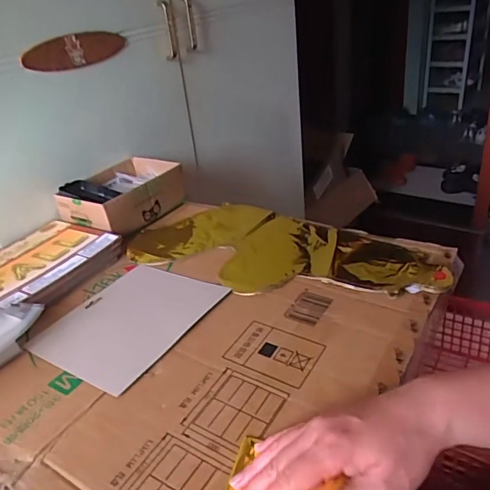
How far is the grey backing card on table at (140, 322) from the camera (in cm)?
55.4
